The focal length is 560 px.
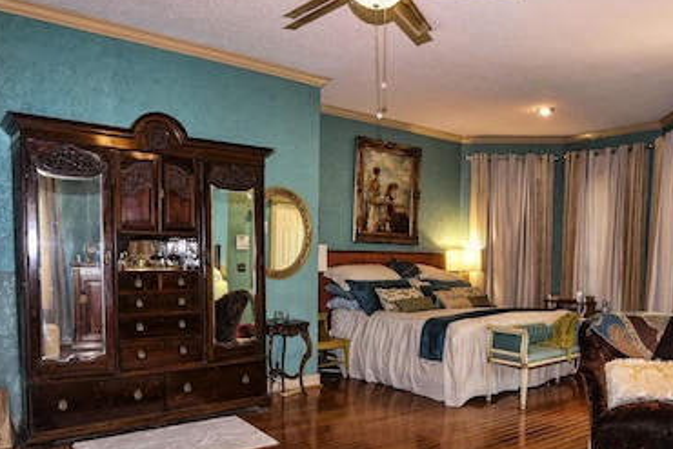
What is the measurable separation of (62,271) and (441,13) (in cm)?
318

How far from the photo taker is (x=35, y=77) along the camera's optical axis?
4.46 m

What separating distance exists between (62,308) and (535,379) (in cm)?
423

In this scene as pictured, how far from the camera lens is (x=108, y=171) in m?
4.24

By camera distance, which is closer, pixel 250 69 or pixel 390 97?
pixel 250 69

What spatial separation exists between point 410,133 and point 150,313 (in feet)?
14.7

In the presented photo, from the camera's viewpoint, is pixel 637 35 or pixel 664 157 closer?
pixel 637 35

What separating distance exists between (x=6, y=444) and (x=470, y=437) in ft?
10.5

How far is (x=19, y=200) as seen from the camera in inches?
160

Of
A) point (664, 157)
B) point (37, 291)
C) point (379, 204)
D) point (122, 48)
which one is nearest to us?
point (37, 291)

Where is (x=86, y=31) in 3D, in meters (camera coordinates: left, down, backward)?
(1.82, -1.40, -4.66)

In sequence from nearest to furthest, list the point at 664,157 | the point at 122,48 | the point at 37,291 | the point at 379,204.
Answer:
the point at 37,291
the point at 122,48
the point at 664,157
the point at 379,204

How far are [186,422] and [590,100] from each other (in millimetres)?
5150

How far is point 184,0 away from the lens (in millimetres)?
4197

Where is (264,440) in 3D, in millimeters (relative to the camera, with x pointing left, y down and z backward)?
(506, 1558, -3961)

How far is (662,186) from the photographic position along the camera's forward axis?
611cm

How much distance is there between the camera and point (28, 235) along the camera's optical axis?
157 inches

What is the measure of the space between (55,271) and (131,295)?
1.63 ft

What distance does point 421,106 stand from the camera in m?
6.63

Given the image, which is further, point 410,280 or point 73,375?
point 410,280

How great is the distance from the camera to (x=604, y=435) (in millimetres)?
2840

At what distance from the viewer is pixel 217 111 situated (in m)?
5.19

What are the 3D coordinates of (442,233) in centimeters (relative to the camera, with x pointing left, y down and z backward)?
(-156, 14, -798)
